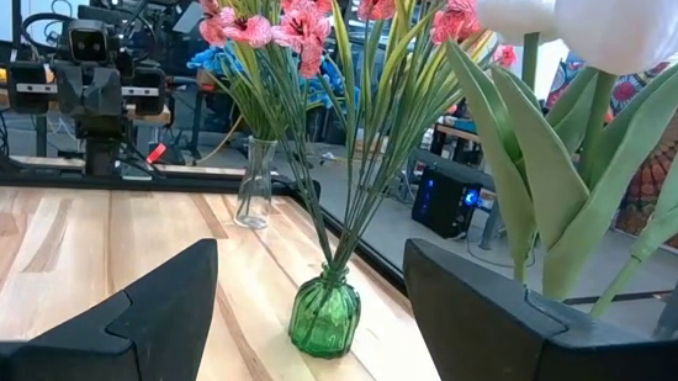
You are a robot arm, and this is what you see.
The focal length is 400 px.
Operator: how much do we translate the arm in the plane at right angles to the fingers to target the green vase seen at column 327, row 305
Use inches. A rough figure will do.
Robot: Adjust 1 in to the right and 7 in down.
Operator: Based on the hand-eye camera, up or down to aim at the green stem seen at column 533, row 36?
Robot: Up, in the camera frame.
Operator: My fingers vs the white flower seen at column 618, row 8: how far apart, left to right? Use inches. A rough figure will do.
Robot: Best guess: 3 in to the right.
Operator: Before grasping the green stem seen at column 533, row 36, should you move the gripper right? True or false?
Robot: true
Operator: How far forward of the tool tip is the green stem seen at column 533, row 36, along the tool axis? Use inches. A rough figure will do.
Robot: Still 2 in.
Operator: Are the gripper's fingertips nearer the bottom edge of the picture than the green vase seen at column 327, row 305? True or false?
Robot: False.
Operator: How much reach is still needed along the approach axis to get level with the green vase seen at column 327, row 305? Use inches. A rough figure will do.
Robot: About 9 in.
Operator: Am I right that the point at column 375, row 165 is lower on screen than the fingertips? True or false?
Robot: False.
